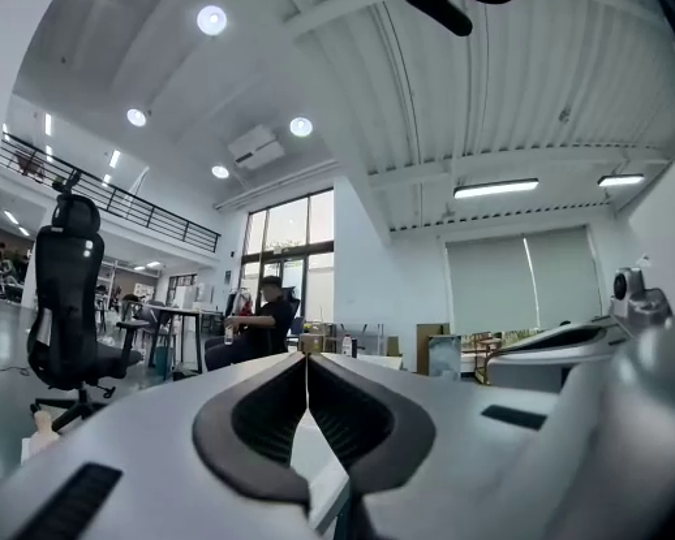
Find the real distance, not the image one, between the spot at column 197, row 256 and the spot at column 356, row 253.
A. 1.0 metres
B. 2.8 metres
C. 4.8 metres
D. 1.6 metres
C.
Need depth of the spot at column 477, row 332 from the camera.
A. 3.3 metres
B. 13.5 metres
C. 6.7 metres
A.
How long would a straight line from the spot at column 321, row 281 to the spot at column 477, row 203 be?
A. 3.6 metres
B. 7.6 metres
A.
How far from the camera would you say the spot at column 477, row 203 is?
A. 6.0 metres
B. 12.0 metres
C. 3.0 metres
C.
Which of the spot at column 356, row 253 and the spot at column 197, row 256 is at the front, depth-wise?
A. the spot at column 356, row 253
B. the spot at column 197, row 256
A.
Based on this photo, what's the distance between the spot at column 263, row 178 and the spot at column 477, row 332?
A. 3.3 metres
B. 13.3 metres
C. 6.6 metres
C.
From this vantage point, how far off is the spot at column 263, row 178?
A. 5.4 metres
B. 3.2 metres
A.
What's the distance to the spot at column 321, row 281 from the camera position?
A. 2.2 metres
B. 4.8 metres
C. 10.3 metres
B.
